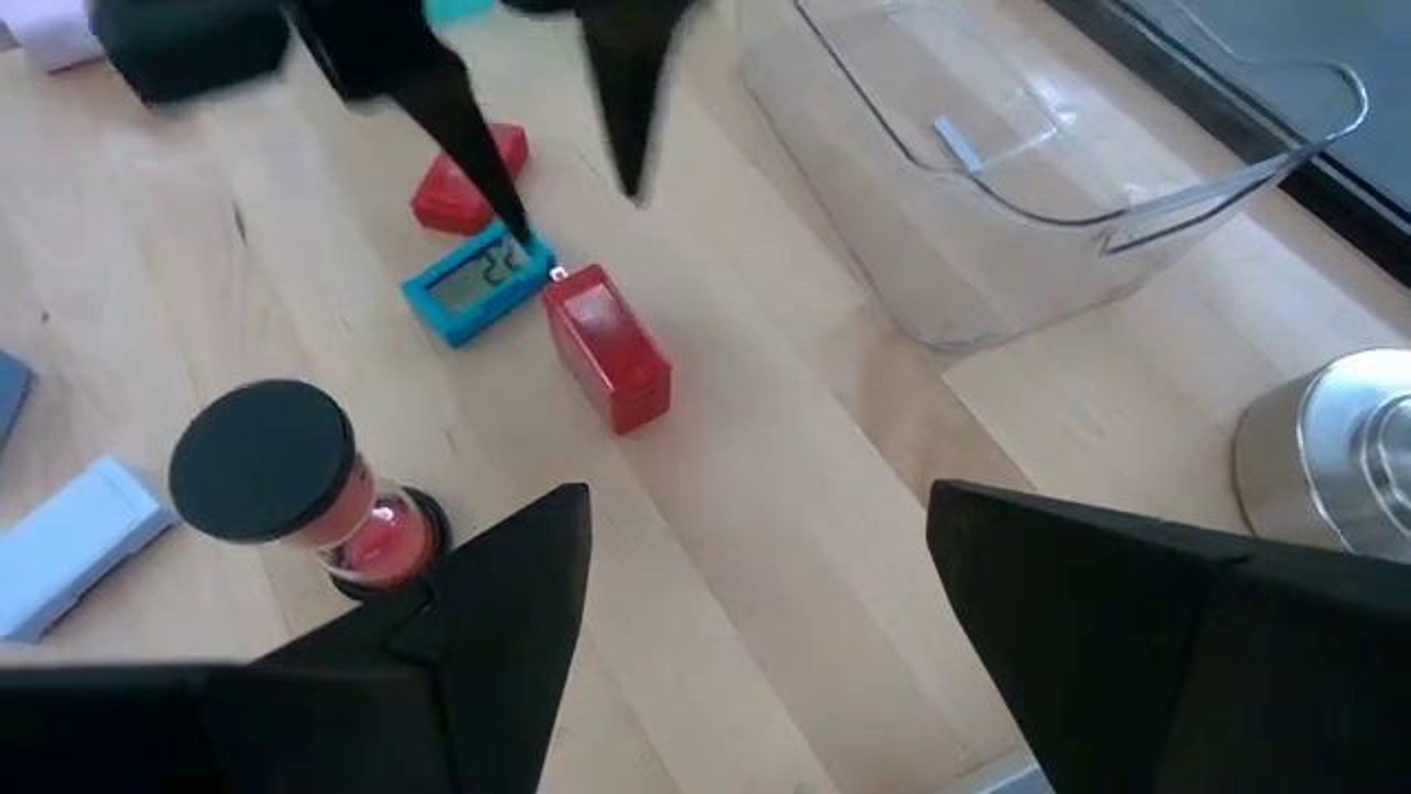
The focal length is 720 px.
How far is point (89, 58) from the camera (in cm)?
38.8
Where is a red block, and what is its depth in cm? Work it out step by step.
Pixel: (609, 353)
Opposite edges: (558, 280), (654, 417)
Size in pixels = sqrt((654 - 558)**2 + (417 - 280)**2) = 167 px
True size ~ 6.9 cm
Depth = focal length * true size / size in pixels = 720 * 6.9 / 167 = 29.7 cm
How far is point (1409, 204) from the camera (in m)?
0.36
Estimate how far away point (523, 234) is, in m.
0.23
